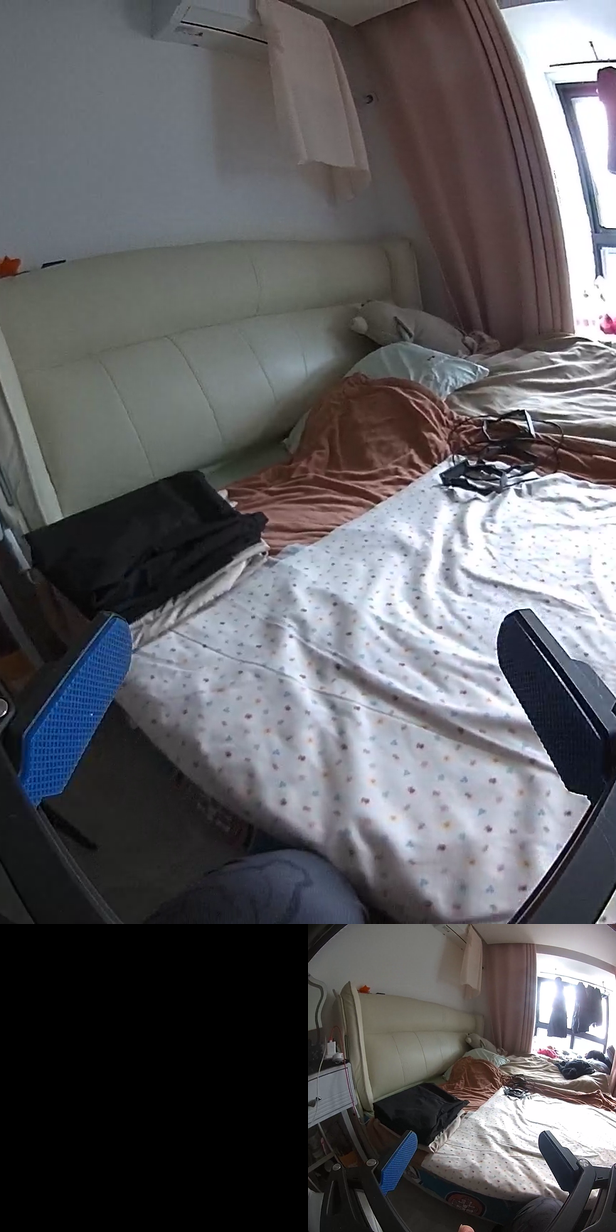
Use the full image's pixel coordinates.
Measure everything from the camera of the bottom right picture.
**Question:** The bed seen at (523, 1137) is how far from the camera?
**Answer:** 20.3 in

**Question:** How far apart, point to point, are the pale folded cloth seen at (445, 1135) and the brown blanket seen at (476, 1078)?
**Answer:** 26.5 in

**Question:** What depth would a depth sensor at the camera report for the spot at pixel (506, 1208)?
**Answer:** 12.4 in

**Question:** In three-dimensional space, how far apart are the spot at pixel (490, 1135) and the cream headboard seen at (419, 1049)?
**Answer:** 29.1 in

